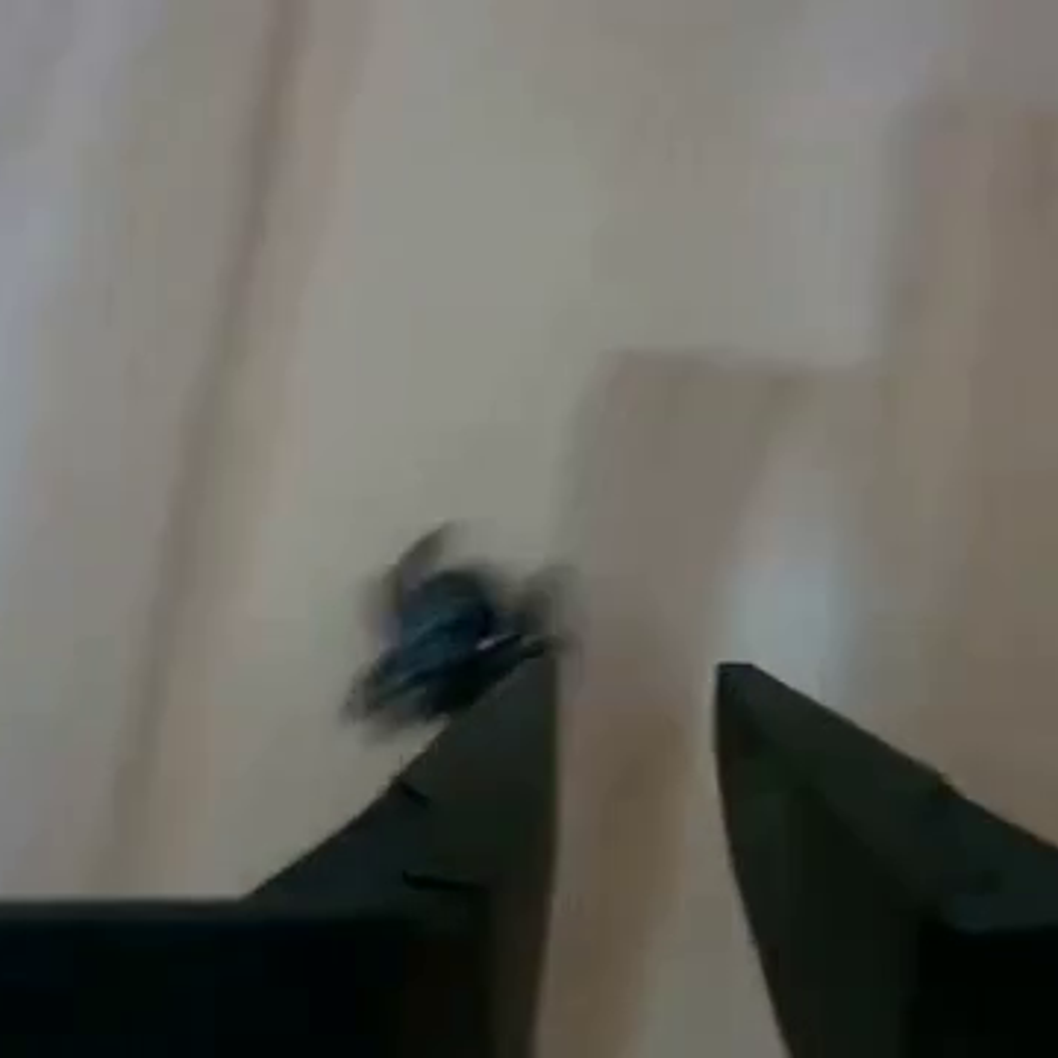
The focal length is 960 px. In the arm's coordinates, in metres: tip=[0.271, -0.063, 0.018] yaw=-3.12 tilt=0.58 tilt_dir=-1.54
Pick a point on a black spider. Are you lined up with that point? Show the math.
Black spider: pixel (462, 621)
Spot straight below the gripper: (626, 715)
Gap right in the image ≈ -0.024 m
Gap up in the image ≈ 0.014 m
Image right, in the arm's axes = (cos(yaw), sin(yaw)) = (cos(-3.12), sin(-3.12)) = (-1.000, -0.022)
Image up, in the arm's axes = (-sin(yaw), cos(yaw)) = (0.022, -1.000)
Move = gap right × image right + gap up × image up = -0.024 × (-1.000, -0.022) + 0.014 × (0.022, -1.000) = (0.024, -0.013) m
Goal = tip + move = (0.271, -0.063) + (0.024, -0.013) = (0.295, -0.076) m
Length of the move = √(0.024² + (-0.013)²) = 0.027 m
Lined up (within 0.02 m)? 0.027 ≥ 0.02, so no
